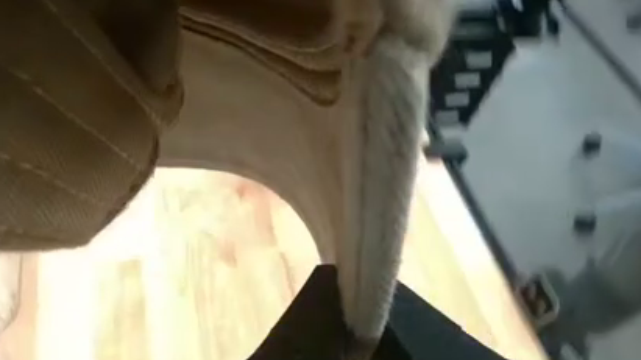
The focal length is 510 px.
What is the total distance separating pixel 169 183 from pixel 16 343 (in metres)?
0.215

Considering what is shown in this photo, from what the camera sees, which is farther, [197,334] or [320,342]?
[197,334]

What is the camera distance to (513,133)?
1.981 meters

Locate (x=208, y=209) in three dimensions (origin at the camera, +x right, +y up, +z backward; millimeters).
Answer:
(-122, -32, -540)

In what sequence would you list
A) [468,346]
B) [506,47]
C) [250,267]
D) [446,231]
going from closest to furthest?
[468,346] → [250,267] → [446,231] → [506,47]

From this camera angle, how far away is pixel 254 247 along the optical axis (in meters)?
0.522

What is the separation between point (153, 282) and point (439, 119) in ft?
2.045

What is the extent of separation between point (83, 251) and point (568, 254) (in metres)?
1.570

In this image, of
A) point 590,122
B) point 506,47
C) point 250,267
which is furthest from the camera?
point 590,122

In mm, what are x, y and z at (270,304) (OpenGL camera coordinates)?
(-49, -121, -486)

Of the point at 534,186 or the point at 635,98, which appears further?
the point at 635,98

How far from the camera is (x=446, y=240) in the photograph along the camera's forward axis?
1.881ft

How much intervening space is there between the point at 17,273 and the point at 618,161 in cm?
209.0

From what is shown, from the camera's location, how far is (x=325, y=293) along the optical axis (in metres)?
0.089

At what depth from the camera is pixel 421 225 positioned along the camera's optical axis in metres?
0.580

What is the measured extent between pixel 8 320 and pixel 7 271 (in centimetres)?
4.9

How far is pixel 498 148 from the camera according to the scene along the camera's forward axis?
1.909 meters

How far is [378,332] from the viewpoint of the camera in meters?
0.078

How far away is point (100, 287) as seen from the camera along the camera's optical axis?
1.522 feet

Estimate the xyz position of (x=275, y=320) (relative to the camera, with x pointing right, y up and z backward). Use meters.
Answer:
(-0.044, -0.134, -0.477)

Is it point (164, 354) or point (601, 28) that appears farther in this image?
point (601, 28)

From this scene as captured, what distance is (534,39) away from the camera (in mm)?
862

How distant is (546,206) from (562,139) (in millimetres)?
379
